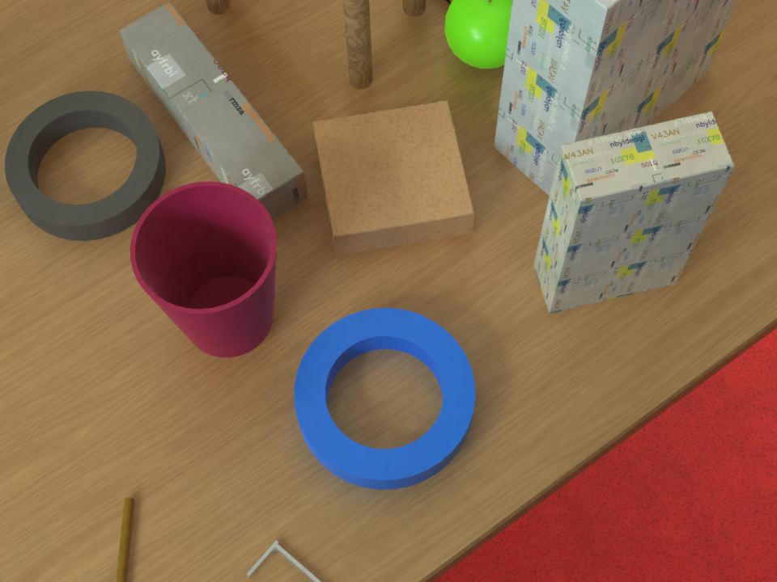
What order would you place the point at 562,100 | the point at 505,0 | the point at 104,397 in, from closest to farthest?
the point at 562,100
the point at 104,397
the point at 505,0

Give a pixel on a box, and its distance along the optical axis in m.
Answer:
(392, 178), 0.818 m

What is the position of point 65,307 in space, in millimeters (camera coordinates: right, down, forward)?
(-220, 11, 817)

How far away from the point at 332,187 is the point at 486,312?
0.134m

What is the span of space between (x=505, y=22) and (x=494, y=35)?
0.039 feet

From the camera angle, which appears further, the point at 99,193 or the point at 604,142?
the point at 99,193

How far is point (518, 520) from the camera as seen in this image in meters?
1.364

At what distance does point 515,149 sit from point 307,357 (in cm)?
20.9

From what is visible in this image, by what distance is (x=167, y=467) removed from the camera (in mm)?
771

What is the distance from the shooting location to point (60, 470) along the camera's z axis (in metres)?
0.772

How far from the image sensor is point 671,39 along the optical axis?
2.490ft

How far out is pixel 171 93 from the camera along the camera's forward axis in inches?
33.02

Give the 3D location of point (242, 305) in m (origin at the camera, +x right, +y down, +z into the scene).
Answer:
(-0.086, 0.009, 0.706)

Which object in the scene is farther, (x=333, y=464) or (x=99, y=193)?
(x=99, y=193)

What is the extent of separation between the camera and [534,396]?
786 mm

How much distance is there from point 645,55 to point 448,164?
0.154m

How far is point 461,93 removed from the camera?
880 millimetres

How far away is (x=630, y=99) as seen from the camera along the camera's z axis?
2.586 ft
